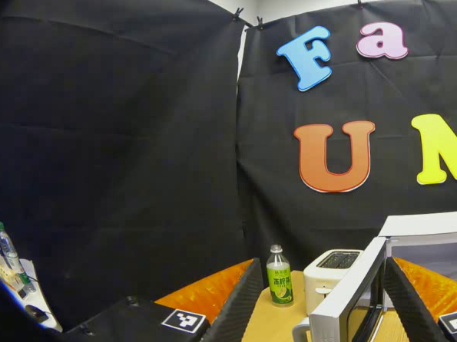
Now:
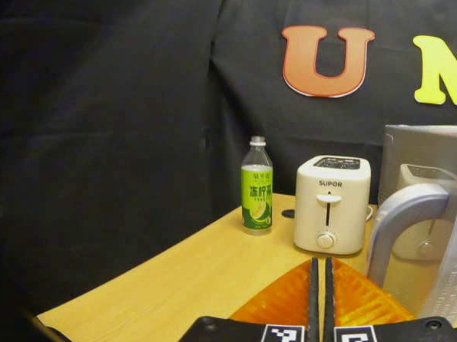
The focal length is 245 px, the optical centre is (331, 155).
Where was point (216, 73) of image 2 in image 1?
[244, 175]
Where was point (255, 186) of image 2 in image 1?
[277, 278]
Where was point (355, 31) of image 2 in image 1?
[357, 125]
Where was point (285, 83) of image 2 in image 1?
[302, 182]
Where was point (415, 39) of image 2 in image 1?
[413, 121]
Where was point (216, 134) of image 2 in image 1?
[252, 224]
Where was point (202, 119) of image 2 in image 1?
[238, 213]
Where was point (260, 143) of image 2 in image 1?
[277, 249]
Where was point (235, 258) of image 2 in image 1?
[264, 328]
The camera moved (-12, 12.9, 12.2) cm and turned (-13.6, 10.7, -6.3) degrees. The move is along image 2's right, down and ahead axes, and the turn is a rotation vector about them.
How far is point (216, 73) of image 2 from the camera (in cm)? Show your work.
In image 1: (244, 175)
Lens distortion: too large to triangulate
Depth by eye ~ 70.4 cm
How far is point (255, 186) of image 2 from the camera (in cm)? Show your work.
In image 1: (277, 278)
Lens distortion: too large to triangulate
Depth by eye ~ 39.7 cm
